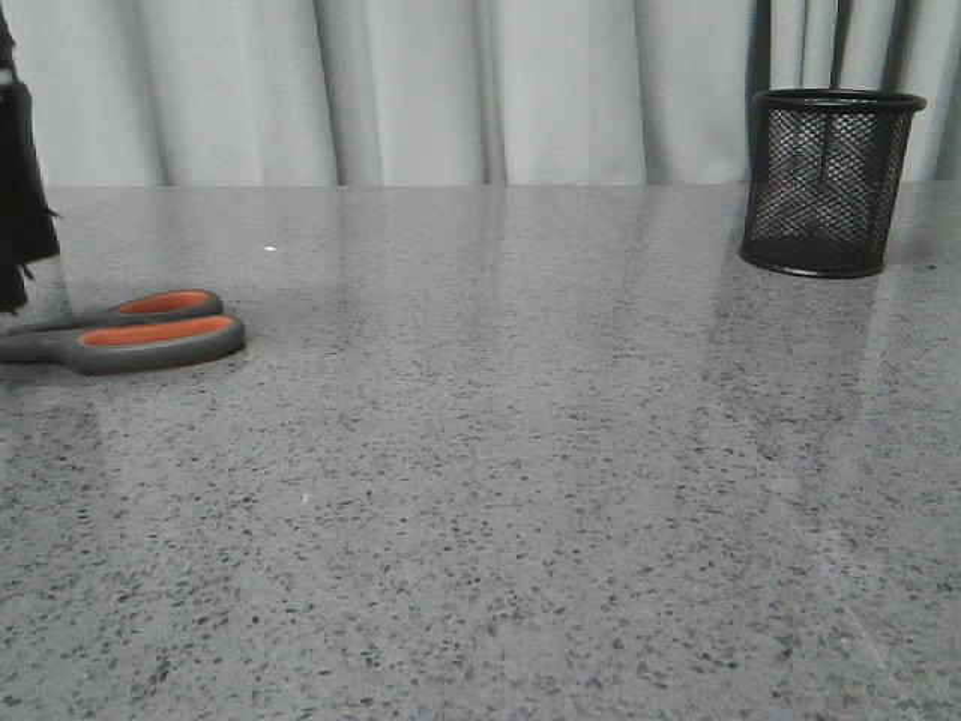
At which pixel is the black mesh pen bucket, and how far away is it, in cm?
(828, 209), 41.0 cm
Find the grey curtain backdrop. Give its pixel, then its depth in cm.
(257, 92), 63.9 cm
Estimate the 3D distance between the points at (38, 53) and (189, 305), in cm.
40.6
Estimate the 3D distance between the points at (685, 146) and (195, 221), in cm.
47.9
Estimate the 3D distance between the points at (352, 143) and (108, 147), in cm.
21.4
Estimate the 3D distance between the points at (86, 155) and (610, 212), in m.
0.473
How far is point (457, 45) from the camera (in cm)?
63.7
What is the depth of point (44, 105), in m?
0.644
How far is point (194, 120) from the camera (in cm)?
69.5
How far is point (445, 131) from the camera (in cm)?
65.7
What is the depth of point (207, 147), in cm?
69.9
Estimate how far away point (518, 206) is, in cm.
68.7
